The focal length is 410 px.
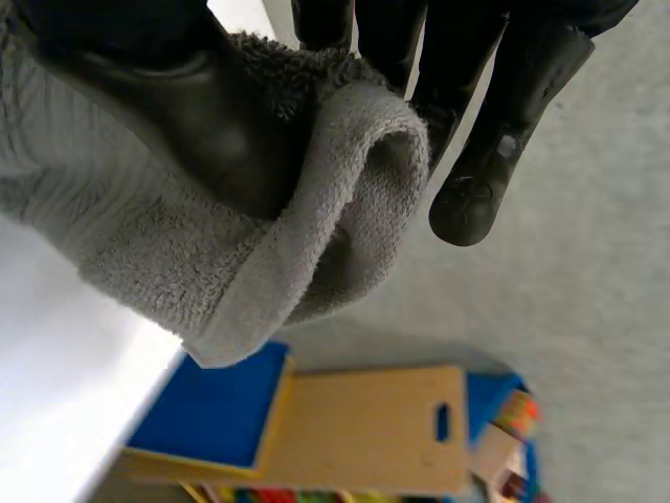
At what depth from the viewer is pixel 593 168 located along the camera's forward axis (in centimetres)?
64.1

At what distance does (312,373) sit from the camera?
1.087 meters

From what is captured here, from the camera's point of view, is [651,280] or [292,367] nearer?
[651,280]

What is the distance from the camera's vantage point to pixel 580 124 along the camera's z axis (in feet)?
2.004

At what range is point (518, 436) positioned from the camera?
2.651 feet

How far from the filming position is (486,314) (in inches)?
33.19

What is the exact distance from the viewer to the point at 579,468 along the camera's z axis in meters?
1.037

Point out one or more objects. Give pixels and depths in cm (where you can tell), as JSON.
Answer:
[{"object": "towel", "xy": [315, 200]}, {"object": "wooden board", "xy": [366, 430], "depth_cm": 85.0}, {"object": "blue panel", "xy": [210, 414]}]

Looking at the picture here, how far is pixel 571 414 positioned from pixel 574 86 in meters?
0.737

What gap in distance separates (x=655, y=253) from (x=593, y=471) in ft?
2.162

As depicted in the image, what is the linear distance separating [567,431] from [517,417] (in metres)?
0.266

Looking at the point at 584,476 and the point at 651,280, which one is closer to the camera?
the point at 651,280

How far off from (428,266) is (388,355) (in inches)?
10.96

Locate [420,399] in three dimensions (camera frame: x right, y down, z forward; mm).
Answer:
(189, 321, 871)

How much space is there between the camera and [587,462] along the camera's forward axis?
1.016 m

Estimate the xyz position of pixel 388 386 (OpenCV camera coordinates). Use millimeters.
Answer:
(130, 312, 930)

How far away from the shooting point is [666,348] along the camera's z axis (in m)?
0.781
